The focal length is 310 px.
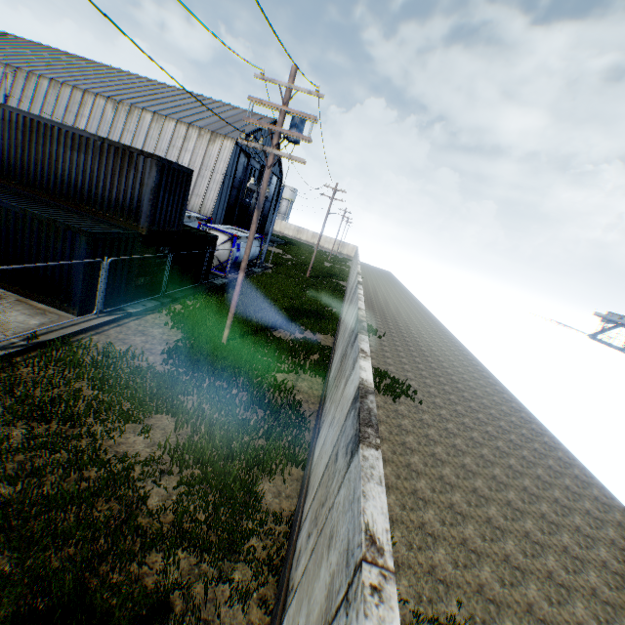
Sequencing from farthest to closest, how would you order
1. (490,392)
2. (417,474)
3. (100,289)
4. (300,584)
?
(490,392), (100,289), (417,474), (300,584)

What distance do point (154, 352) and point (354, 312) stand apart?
22.4ft

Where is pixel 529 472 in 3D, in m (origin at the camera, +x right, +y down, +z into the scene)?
(7.62, 5.60, 10.95)

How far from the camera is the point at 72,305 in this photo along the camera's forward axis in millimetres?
10688

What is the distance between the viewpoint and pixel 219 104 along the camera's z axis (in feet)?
144

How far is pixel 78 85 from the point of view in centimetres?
3659

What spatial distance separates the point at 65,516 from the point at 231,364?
607cm

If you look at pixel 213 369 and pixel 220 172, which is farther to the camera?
pixel 220 172

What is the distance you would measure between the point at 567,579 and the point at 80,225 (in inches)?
675

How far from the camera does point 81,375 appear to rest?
26.6 ft

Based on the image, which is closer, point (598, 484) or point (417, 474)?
point (417, 474)

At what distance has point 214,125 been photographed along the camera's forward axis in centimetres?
3684

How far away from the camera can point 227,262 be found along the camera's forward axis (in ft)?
75.1

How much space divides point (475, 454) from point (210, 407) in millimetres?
9115

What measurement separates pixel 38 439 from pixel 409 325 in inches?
1007

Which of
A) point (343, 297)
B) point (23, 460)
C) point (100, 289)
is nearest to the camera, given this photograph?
point (23, 460)

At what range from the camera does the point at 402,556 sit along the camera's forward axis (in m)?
6.37

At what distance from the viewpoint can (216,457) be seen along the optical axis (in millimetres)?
7219

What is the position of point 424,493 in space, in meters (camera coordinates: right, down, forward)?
(2.96, 4.80, 8.27)

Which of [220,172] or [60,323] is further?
[220,172]

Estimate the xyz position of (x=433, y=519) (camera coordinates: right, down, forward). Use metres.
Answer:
(2.91, 4.99, 7.55)

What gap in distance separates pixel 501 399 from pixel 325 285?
17.7 metres

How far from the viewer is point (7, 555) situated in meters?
4.43
